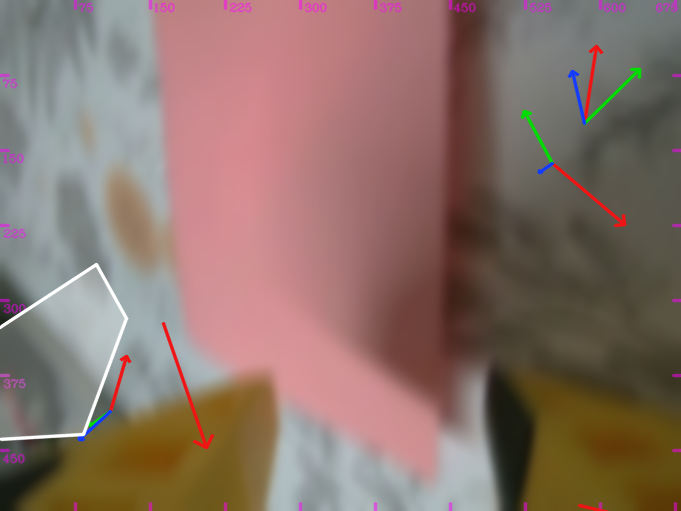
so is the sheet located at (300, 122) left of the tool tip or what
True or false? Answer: True.
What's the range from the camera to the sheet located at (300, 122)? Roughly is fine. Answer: ~4 inches.
